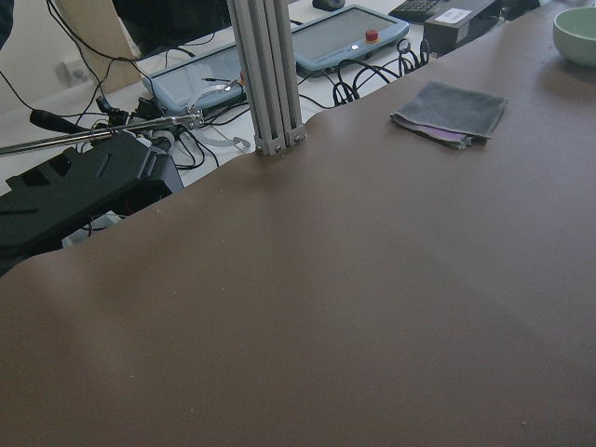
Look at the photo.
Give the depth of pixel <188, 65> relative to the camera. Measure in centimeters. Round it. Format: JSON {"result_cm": 101}
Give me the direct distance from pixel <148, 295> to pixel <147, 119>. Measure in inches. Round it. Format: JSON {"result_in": 19}
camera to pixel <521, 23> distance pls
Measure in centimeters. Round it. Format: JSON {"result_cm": 80}
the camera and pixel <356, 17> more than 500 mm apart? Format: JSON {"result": true}
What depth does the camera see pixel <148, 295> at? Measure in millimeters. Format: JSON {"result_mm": 452}
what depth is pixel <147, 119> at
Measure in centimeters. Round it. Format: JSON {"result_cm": 84}
